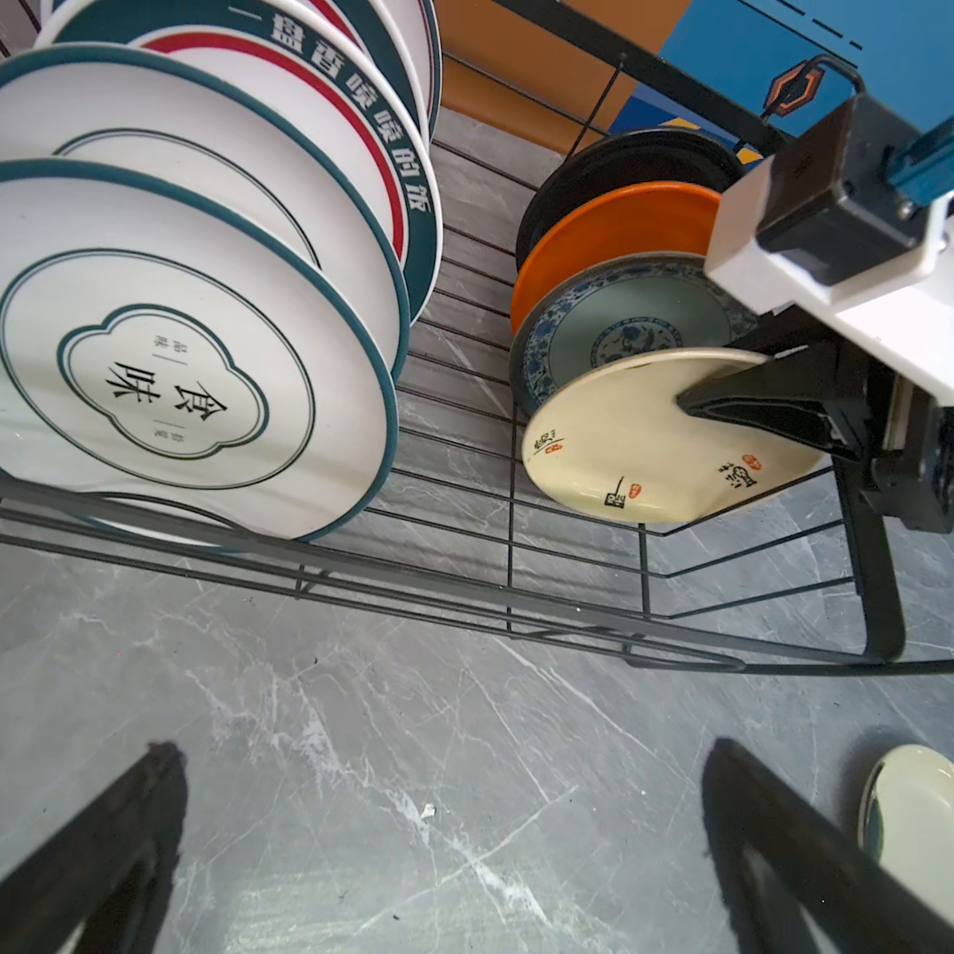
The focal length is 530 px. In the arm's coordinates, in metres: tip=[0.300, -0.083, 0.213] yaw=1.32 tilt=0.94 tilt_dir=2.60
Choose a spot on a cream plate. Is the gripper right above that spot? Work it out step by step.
Cream plate: at (124, 107)
Where the gripper would land: (293, 744)
Offset right in the image ~ -0.092 m
Offset up in the image ~ 0.183 m
Image right, in the arm's axes = (cos(yaw), sin(yaw)) = (cos(1.32), sin(1.32)) = (0.248, 0.969)
Image up, in the arm's axes = (-sin(yaw), cos(yaw)) = (-0.969, 0.248)
Move = offset right * image right + offset up * image up = -0.092 * (0.248, 0.969) + 0.183 * (-0.969, 0.248) = (-0.200, -0.044) m
Target = tip + move = (0.300, -0.083) + (-0.200, -0.044) = (0.100, -0.127) m
Length of the move = sqrt((-0.200)**2 + (-0.044)**2) = 0.205 m
Lined up (within 0.02 m)? 0.205 >= 0.02, so no
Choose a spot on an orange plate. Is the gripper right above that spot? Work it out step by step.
Orange plate: at (649, 216)
Where the gripper would land: (293, 744)
Offset right in the image ~ 0.151 m
Offset up in the image ~ 0.249 m
Image right, in the arm's axes = (cos(yaw), sin(yaw)) = (cos(1.32), sin(1.32)) = (0.248, 0.969)
Image up, in the arm's axes = (-sin(yaw), cos(yaw)) = (-0.969, 0.248)
Move = offset right * image right + offset up * image up = 0.151 * (0.248, 0.969) + 0.249 * (-0.969, 0.248) = (-0.204, 0.208) m
Target = tip + move = (0.300, -0.083) + (-0.204, 0.208) = (0.096, 0.125) m
Length of the move = sqrt((-0.204)**2 + 0.208**2) = 0.291 m
Lined up (within 0.02 m)? 0.291 >= 0.02, so no
